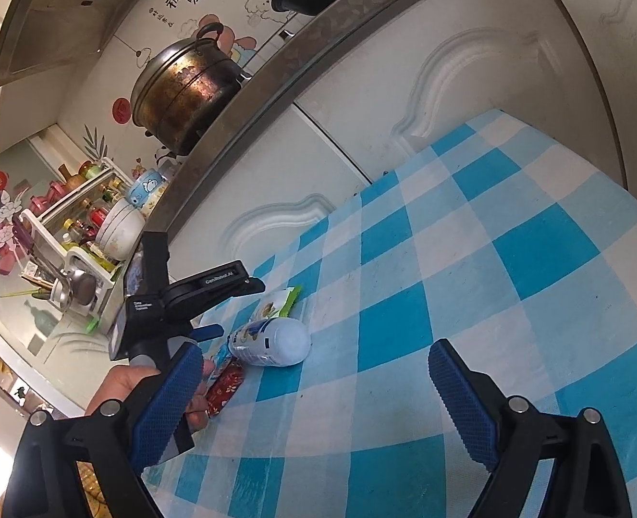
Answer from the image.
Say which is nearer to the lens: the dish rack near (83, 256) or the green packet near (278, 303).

green packet

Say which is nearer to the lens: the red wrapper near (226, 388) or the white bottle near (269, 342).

white bottle

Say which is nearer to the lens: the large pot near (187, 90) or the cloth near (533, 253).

cloth

